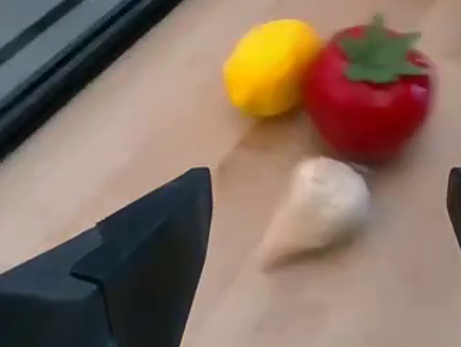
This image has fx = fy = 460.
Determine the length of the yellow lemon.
approximately 5.9 cm
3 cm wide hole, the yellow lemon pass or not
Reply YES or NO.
NO
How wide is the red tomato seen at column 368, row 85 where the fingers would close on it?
approximately 6.3 cm
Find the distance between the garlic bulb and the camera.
approximately 21.1 cm
